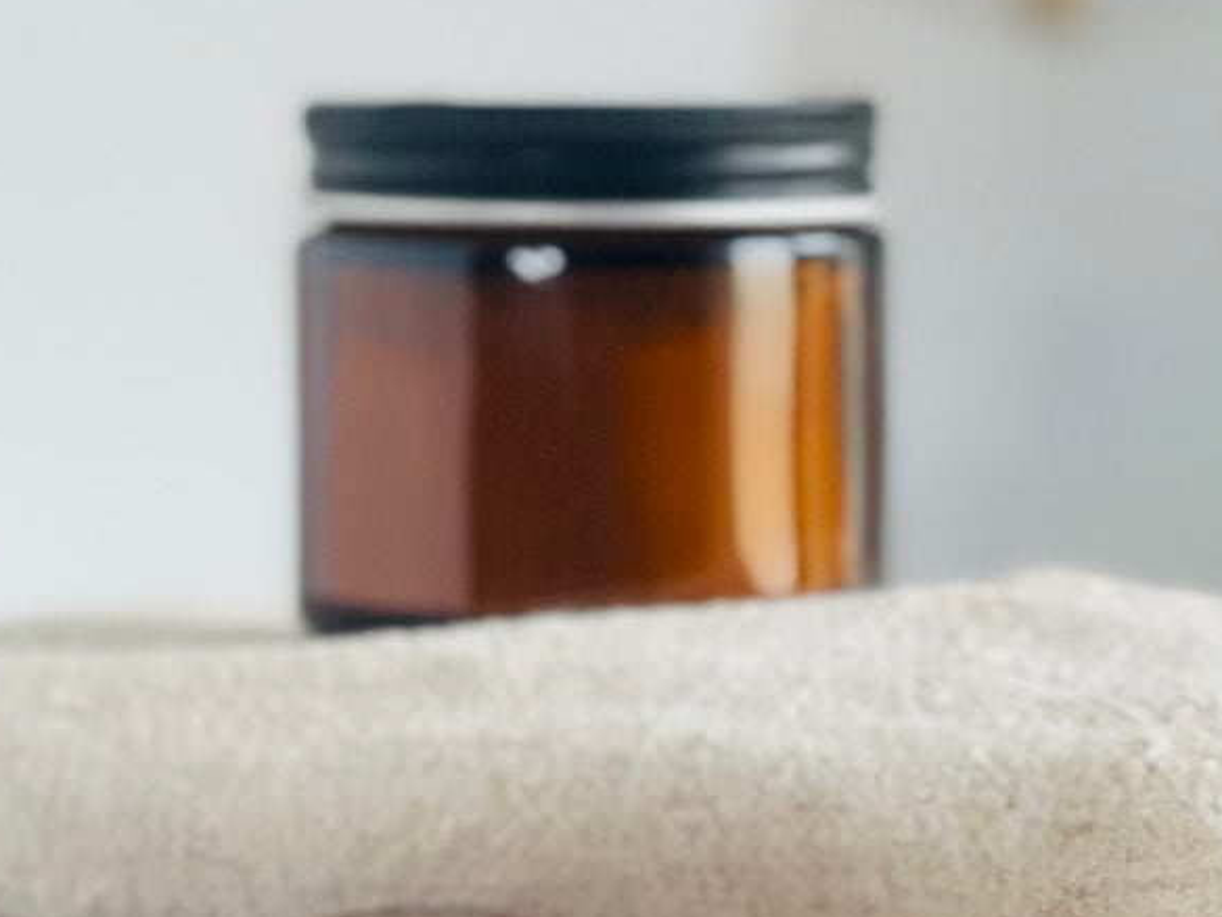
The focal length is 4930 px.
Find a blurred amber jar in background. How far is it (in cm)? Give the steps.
Pixel: (586, 359)
Edges: (302, 411), (877, 304)
Apparent size = sqrt((877 - 302)^2 + (411 - 304)^2) = 585 px
Actual size: about 5.9 cm
Distance from the camera = focal length * actual size / apparent size = 4930 * 5.9 / 585 = 49.7 cm
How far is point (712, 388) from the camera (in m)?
0.494
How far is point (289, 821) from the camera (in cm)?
48.8
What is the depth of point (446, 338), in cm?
49.5
